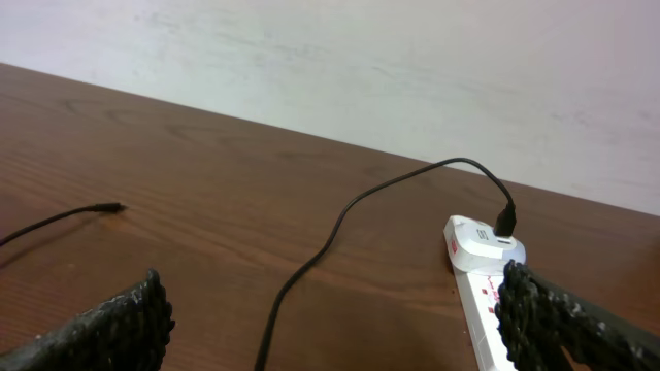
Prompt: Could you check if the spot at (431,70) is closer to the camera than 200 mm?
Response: No.

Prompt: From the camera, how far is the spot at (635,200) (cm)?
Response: Approximately 59.3 cm.

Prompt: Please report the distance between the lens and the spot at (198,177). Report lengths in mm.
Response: Close to 436 mm.

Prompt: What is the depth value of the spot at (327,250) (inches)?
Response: I'd estimate 14.0 in.

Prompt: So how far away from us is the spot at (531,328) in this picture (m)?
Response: Estimated at 0.077 m.

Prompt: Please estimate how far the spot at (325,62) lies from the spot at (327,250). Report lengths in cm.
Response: Somewhere around 34.5 cm.

